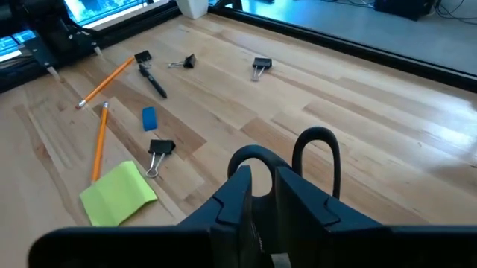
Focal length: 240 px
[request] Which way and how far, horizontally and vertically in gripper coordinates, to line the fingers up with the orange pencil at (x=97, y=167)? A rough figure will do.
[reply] left 21 centimeters, then down 10 centimeters
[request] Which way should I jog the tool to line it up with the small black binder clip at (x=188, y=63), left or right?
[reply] left
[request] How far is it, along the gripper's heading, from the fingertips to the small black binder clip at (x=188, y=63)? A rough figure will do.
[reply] about 41 centimeters
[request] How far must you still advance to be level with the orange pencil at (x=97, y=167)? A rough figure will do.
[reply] about 20 centimeters
